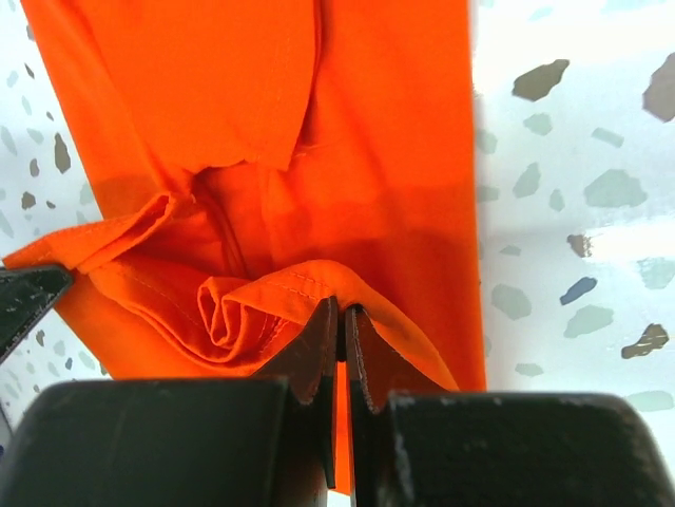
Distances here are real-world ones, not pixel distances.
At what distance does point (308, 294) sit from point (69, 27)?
183mm

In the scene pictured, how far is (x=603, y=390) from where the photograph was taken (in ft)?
0.59

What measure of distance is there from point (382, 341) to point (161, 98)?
16.1cm

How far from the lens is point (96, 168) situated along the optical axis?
0.771 feet

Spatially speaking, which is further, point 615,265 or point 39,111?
point 39,111

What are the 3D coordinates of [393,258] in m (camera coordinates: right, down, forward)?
(0.021, -0.001, 0.183)

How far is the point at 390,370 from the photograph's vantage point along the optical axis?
0.274ft

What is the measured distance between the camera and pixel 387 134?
170mm

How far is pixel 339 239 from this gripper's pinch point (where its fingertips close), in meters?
0.05

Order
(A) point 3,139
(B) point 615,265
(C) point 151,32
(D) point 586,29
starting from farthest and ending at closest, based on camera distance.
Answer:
(A) point 3,139, (C) point 151,32, (B) point 615,265, (D) point 586,29

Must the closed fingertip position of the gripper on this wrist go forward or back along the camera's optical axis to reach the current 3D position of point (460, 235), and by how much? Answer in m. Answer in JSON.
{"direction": "forward", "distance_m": 0.026}

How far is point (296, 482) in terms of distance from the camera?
51 mm

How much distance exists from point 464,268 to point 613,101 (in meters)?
0.08

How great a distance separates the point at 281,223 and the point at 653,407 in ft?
0.60

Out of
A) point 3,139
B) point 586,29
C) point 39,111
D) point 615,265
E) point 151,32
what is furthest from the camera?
point 3,139

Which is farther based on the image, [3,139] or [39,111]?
[3,139]

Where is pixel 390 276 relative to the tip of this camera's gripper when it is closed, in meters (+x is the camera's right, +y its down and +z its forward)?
(0.021, -0.011, 0.036)

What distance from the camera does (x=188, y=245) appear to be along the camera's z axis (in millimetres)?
202

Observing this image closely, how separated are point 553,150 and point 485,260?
5.2 centimetres

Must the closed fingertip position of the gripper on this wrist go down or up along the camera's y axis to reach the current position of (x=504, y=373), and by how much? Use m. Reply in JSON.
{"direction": "down", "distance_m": 0.036}

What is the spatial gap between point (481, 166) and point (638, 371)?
0.357 feet

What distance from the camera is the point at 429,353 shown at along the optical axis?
16.4 cm

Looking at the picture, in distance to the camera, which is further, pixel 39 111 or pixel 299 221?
pixel 39 111

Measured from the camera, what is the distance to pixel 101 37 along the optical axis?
0.640ft

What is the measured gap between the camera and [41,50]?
0.718ft

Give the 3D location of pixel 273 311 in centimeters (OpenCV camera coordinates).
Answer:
(-2.7, 1.9, 15.4)

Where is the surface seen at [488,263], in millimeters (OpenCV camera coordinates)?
(62, 2, 181)
